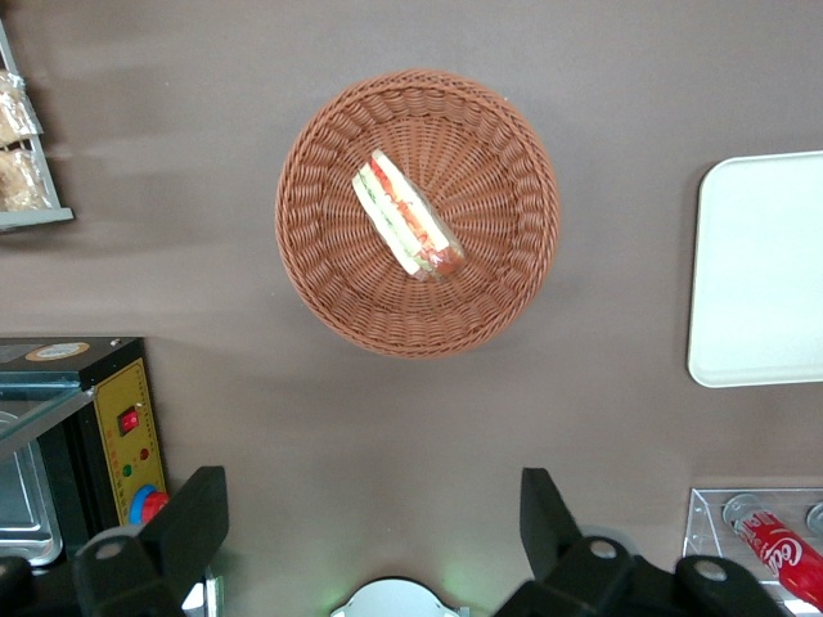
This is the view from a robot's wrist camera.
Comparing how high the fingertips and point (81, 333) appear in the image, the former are lower.
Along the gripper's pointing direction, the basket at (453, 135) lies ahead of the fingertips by 40.0 cm.
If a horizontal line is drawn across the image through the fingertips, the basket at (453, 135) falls above it.
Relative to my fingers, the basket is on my right.
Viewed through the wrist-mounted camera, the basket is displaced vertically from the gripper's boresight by 17.9 cm up.
